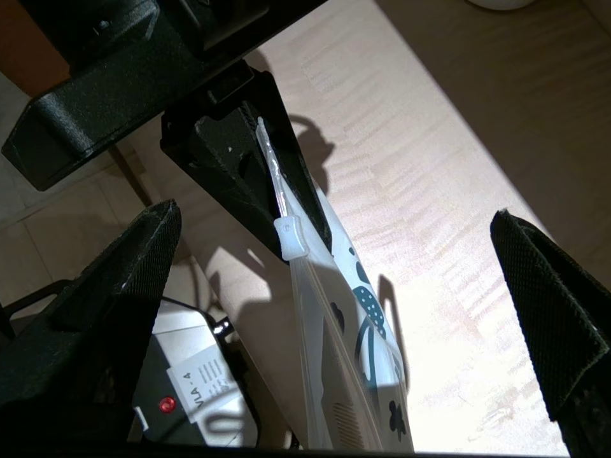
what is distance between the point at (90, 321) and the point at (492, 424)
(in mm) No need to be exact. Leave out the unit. 251
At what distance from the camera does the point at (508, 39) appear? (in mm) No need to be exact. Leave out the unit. 312
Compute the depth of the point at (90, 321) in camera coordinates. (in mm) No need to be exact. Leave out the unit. 72
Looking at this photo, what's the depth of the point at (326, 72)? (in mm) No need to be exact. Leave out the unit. 298
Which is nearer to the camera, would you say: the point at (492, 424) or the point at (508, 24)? point at (492, 424)
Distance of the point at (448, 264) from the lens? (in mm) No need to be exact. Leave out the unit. 269
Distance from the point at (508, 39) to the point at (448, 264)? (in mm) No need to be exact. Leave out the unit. 185
